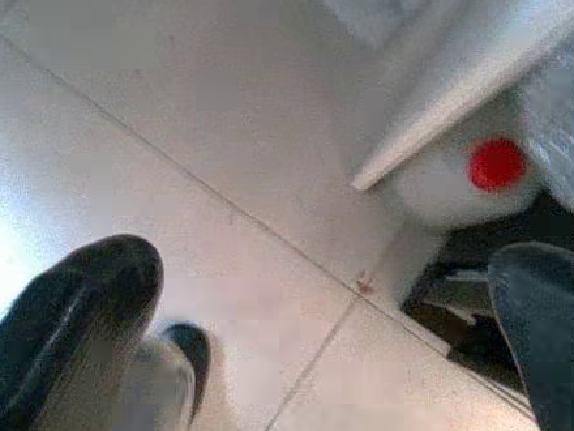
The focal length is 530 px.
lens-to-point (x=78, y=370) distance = 7 cm
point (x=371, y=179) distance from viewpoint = 60 cm
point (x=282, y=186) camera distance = 68 cm
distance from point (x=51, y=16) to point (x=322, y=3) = 36 cm
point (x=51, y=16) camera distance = 67 cm
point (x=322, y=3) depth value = 70 cm
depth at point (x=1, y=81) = 66 cm
